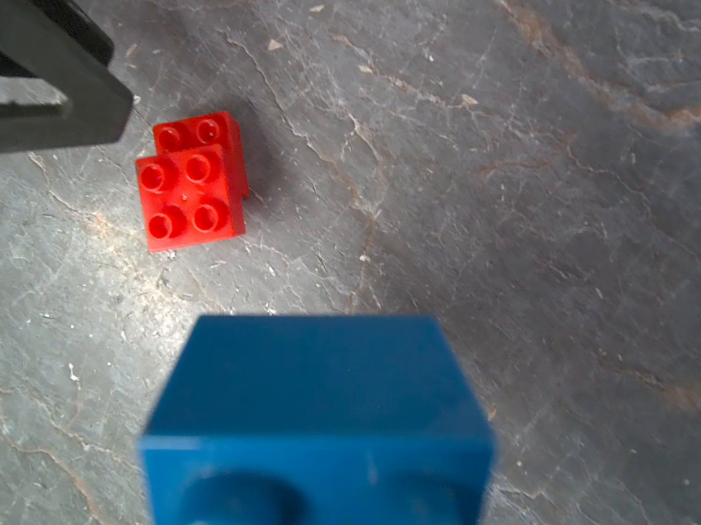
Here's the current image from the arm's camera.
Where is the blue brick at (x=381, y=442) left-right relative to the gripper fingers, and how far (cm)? Right by 1.0 cm.
